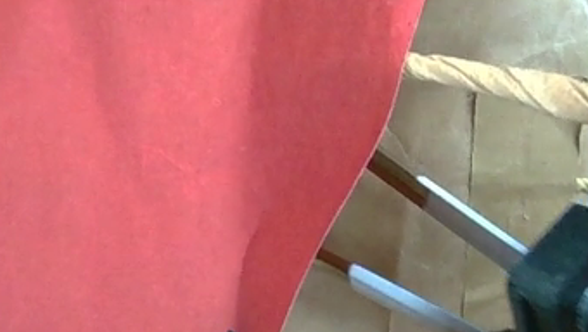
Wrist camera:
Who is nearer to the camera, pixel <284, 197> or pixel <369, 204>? pixel <284, 197>
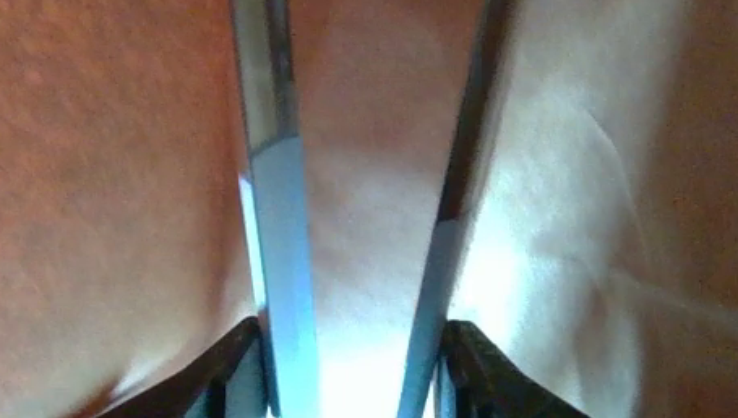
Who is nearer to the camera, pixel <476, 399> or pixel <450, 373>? pixel <476, 399>
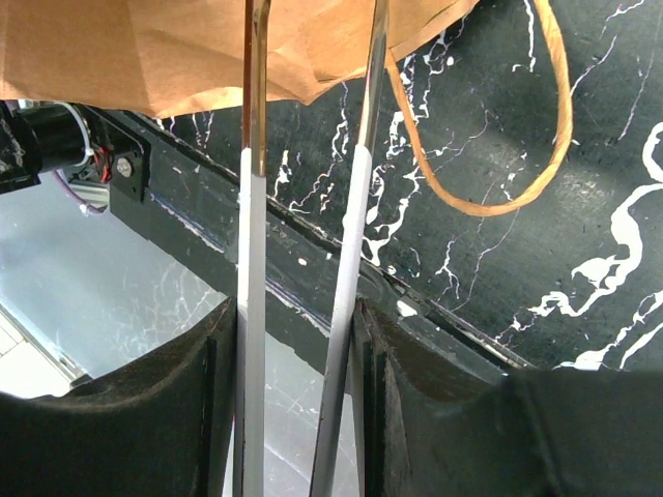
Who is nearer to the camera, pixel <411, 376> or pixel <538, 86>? pixel <411, 376>
